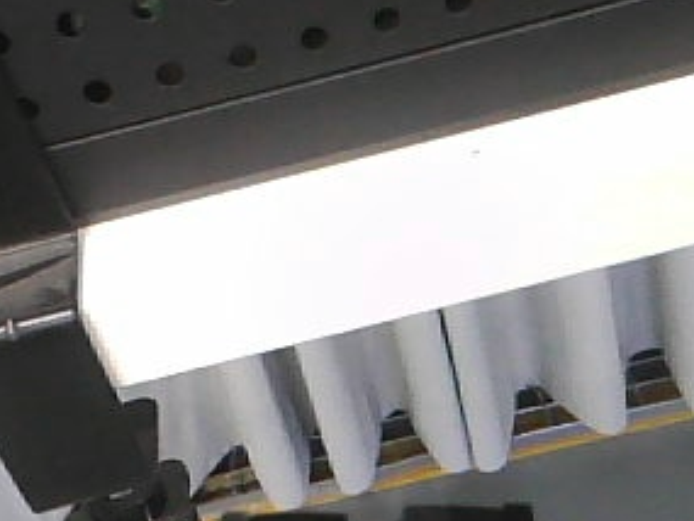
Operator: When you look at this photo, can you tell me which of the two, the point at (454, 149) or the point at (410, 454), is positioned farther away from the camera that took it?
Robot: The point at (410, 454).
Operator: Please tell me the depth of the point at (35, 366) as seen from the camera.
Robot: Around 0.270 m.
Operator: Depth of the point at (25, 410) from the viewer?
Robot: Around 0.276 m.
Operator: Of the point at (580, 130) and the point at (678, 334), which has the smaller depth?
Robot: The point at (580, 130).
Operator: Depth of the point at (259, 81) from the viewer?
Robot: Around 0.274 m.
